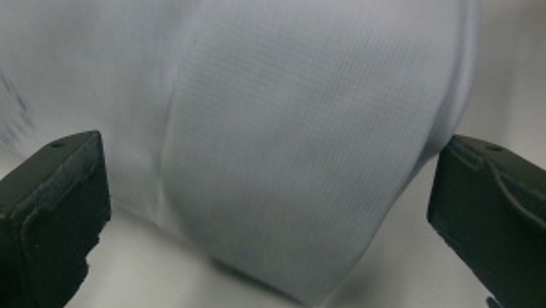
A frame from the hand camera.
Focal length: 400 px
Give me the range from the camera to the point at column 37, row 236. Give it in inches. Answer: Approximately 2.6 in
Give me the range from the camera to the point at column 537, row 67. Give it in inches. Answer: Approximately 8.6 in
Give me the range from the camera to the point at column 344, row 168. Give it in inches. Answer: Approximately 3.7 in
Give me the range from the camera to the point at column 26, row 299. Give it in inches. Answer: Approximately 2.4 in
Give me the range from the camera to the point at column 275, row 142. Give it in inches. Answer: Approximately 3.7 in
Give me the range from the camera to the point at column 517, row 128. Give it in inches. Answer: Approximately 7.7 in
